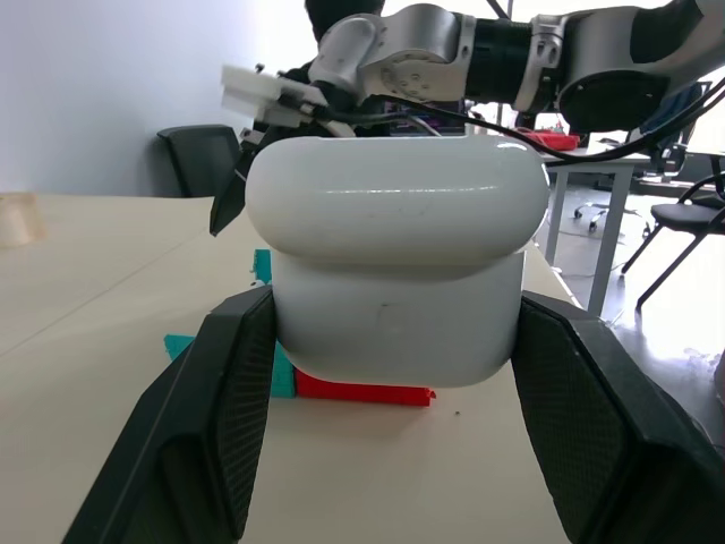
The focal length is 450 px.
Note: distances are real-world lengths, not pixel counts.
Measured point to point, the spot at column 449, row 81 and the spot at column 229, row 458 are thirty-two centimetres apart.
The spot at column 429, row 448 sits twenty-five centimetres from the camera.
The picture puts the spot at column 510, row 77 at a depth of thirty-two centimetres.
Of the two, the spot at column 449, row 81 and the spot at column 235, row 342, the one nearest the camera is the spot at column 235, row 342.
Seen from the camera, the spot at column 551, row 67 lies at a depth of thirty centimetres.
